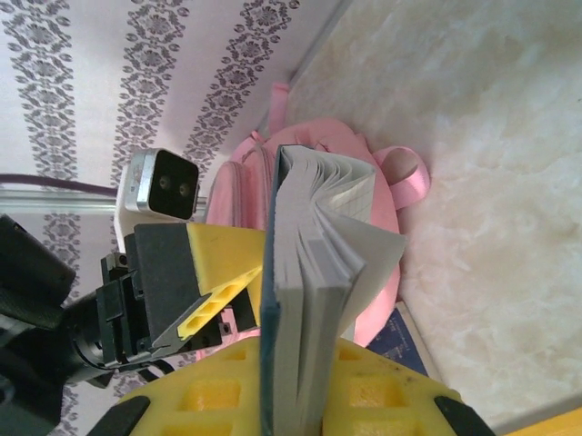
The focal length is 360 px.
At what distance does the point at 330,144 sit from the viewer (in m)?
0.380

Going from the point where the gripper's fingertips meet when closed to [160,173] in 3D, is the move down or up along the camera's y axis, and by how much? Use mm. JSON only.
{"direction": "up", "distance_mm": 67}

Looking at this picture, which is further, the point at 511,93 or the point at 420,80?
the point at 420,80

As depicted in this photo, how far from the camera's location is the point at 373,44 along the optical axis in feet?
1.324

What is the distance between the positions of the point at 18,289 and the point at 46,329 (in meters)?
0.034

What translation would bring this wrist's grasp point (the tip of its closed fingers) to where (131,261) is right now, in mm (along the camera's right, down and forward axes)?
(-82, -15, 87)

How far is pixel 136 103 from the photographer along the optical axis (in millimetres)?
594

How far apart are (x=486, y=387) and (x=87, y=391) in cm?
74.1

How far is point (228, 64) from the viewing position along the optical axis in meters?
0.554

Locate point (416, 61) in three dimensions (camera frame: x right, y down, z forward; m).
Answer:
(0.123, -0.159, 0.350)

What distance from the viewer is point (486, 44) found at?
0.288 m

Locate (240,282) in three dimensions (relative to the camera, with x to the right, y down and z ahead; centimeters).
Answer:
(-2.3, 2.8, 16.5)

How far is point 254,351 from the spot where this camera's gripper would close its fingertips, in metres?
0.016

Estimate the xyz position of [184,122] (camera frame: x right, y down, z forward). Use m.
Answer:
(-0.199, -0.185, 0.662)

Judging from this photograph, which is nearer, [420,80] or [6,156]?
[420,80]

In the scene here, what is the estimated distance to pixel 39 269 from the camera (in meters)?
0.218

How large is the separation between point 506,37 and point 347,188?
0.272 meters

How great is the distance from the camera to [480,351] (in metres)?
0.290

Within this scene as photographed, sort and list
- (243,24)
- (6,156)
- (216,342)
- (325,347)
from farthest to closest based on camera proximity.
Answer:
(6,156) → (243,24) → (216,342) → (325,347)

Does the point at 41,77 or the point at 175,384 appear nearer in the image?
the point at 175,384

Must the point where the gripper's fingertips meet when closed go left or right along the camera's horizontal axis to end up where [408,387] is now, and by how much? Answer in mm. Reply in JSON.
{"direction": "right", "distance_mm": 21}

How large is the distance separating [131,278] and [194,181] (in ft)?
0.318

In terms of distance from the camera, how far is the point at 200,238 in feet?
0.517

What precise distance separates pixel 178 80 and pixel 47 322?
45.1cm

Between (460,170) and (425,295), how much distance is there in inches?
4.77

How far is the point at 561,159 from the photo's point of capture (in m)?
0.241

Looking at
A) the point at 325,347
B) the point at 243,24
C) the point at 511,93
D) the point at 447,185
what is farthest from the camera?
the point at 243,24
